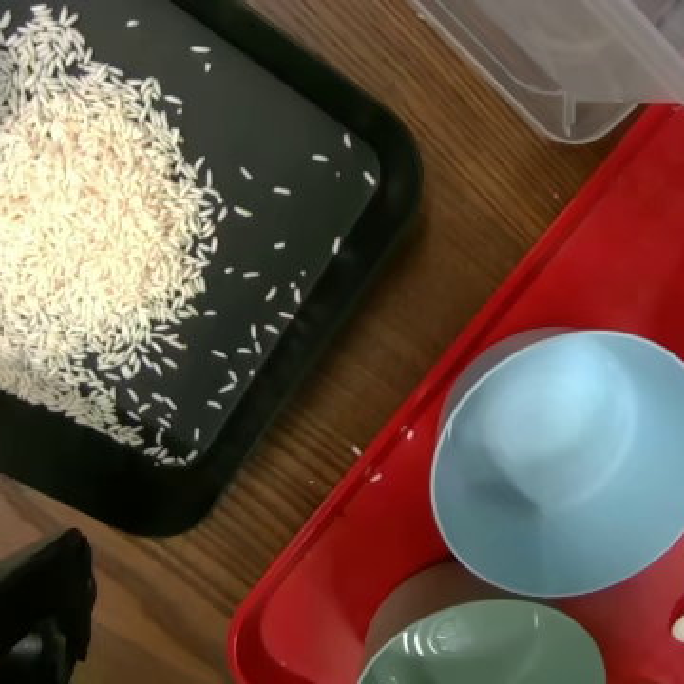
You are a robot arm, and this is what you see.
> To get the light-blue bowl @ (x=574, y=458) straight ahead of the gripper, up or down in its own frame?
down
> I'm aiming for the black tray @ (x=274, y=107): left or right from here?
left
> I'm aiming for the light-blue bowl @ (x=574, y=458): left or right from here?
right
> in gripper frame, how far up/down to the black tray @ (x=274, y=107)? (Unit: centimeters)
up: 5.0
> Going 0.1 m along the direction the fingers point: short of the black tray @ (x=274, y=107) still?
yes
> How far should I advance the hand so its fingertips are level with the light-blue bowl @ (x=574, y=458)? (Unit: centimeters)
17.2
